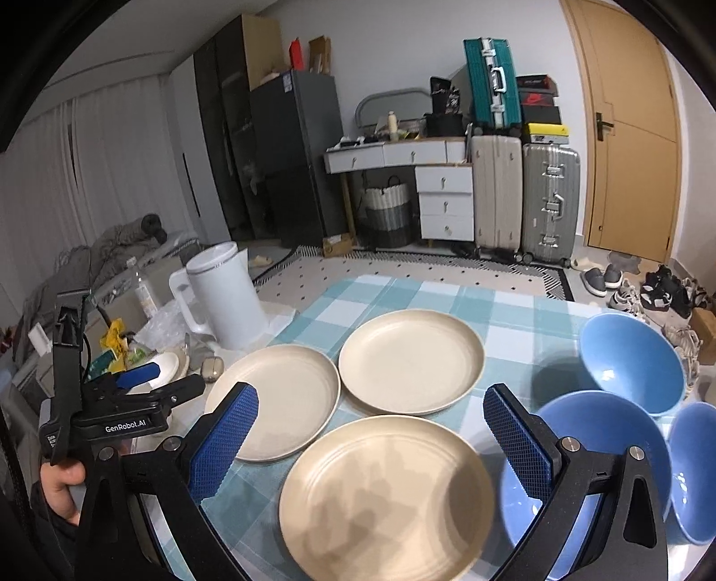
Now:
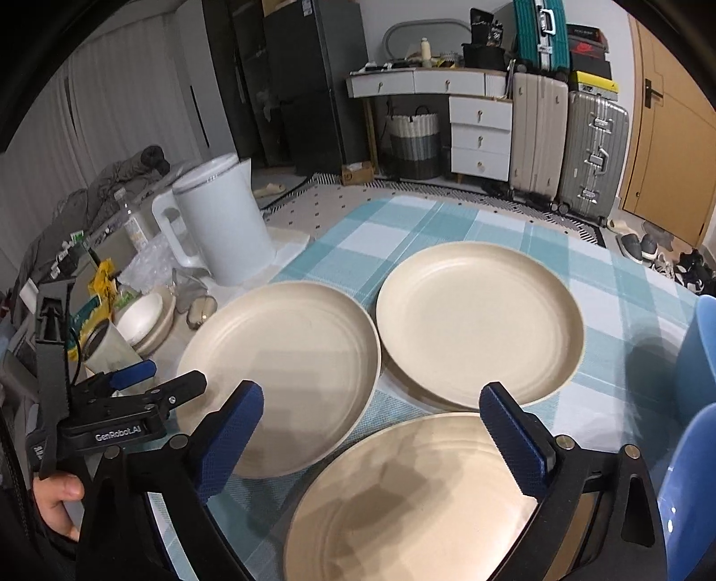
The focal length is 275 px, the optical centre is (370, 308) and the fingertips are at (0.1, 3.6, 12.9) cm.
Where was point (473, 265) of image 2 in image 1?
[410, 325]
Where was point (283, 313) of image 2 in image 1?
[275, 367]
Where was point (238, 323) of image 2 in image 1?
[242, 377]
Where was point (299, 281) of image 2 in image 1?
[287, 344]
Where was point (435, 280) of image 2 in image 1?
[383, 338]
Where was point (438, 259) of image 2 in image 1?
[385, 323]
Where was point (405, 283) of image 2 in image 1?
[360, 340]
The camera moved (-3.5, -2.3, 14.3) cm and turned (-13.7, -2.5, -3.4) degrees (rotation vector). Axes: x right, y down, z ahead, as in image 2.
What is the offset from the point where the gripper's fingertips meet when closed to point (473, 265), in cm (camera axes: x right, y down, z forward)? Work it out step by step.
Match in image 1: (410, 325)
Lens distortion: too large to triangulate
Depth ≈ 30.9 cm
Right of the camera ≈ 12.3 cm
Down from the camera ≈ -5.2 cm
Offset = (right, down, depth) − fingertips = (12.3, -5.2, 30.9) − (0.1, 3.6, 12.9) = (12.2, -8.8, 18.0) cm
If I closed now, would that point be between the fingertips? no
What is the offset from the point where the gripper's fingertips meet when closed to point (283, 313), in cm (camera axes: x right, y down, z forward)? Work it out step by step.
Match in image 1: (275, 367)
Lens distortion: too large to triangulate
Depth ≈ 29.2 cm
Right of the camera ≈ -9.6 cm
Down from the camera ≈ 0.5 cm
Offset = (right, down, depth) − fingertips = (-9.6, 0.5, 29.2) − (0.1, 3.6, 12.9) = (-9.7, -3.1, 16.3) cm
If I closed now, would that point be between the fingertips? no
